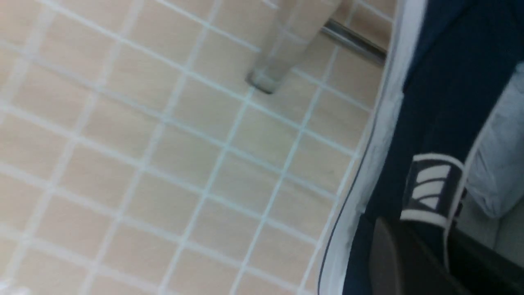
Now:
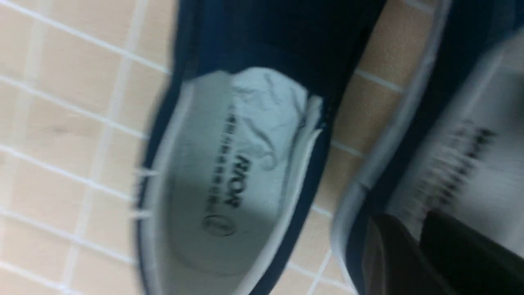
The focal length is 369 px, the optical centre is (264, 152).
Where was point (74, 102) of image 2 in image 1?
out of view
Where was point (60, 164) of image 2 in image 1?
out of view
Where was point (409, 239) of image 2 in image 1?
on the gripper
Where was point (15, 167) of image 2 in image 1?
out of view
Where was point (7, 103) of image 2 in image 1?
out of view
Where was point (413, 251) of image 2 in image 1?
on the gripper
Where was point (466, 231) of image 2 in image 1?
on the gripper
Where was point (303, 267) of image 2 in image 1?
out of view
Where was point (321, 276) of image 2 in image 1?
out of view
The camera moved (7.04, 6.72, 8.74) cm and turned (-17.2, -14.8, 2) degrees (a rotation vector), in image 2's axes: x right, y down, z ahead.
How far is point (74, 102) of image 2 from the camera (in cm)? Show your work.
In image 1: out of view, so can't triangulate
Estimated depth ≈ 21.7 cm
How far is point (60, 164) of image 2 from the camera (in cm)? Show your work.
In image 1: out of view, so can't triangulate
Estimated depth ≈ 22.8 cm
